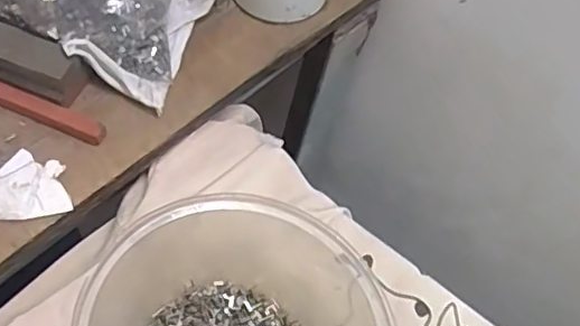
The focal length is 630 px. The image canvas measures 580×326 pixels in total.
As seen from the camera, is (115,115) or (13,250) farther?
(115,115)

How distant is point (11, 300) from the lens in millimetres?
348

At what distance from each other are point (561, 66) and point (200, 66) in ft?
0.77

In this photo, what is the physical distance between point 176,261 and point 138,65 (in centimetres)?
12.8

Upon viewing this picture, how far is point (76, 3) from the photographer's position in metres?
0.40

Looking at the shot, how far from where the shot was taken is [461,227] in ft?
2.07

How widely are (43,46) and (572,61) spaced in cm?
33.6

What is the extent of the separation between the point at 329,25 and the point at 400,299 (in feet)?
0.63

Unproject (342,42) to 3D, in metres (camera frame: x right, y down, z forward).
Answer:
(0.039, -0.094, 0.492)

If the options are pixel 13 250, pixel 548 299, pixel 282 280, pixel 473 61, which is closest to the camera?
pixel 13 250

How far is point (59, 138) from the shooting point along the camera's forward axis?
1.219ft

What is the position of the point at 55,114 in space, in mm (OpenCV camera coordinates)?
(-145, -30, 371)

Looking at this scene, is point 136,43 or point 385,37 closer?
point 136,43

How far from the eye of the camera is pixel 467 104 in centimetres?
53.3

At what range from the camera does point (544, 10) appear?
417 millimetres

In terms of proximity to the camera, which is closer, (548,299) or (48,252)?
(48,252)

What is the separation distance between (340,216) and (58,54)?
0.20 metres

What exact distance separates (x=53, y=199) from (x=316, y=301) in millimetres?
163

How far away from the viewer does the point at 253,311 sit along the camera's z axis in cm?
35.9

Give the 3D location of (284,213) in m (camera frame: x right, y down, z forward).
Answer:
(-0.003, 0.026, 0.325)

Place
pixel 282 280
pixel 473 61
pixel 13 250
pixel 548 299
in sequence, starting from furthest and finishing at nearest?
pixel 548 299
pixel 473 61
pixel 282 280
pixel 13 250

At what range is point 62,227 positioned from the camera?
35.2 centimetres

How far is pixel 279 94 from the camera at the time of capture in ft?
2.15
